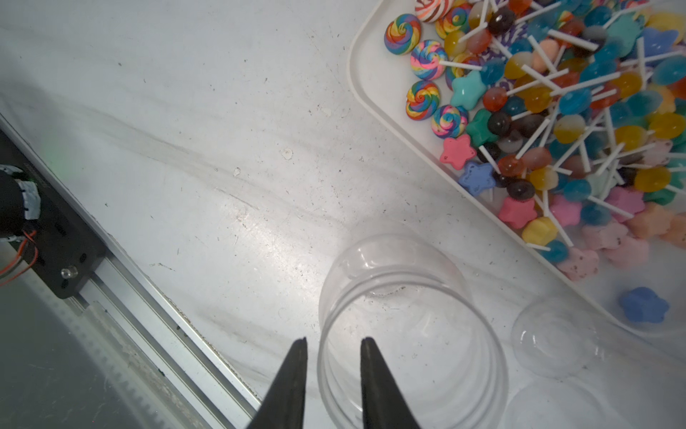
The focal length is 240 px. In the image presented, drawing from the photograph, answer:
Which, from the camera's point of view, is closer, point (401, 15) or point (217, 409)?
point (401, 15)

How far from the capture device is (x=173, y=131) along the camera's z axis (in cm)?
21.9

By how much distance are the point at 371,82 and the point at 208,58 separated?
0.471 feet

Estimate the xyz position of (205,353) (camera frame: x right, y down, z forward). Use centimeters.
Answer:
(-12.4, 12.6, 23.3)

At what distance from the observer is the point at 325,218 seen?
0.208 metres

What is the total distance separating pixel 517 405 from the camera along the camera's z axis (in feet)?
0.656

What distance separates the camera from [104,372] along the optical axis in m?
0.249

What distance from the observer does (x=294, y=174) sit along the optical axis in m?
0.208

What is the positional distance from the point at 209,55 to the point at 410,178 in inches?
7.85

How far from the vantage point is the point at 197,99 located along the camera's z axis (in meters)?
0.213

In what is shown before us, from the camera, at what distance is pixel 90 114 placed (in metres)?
0.228

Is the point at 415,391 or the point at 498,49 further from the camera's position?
the point at 415,391

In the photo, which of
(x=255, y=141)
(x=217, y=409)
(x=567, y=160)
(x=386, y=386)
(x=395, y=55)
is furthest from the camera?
(x=217, y=409)

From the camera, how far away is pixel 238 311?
0.225 meters

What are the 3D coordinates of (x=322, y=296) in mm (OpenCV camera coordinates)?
(-9, 68, 213)

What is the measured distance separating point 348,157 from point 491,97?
0.107 metres

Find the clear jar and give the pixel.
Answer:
(427, 296)

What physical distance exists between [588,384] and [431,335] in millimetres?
126
